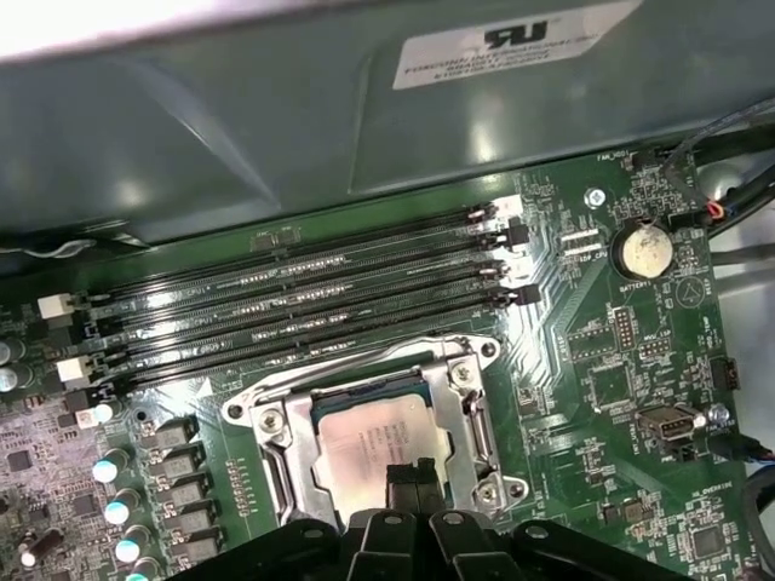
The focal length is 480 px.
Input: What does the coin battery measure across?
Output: 2.3 centimetres
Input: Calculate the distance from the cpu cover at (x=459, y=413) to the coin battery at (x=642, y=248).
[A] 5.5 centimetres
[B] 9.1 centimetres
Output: B
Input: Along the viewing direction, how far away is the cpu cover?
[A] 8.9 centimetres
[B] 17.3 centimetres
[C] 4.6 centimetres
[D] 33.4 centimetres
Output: B
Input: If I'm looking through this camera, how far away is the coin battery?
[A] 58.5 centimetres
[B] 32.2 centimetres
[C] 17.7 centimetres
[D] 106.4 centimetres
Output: C
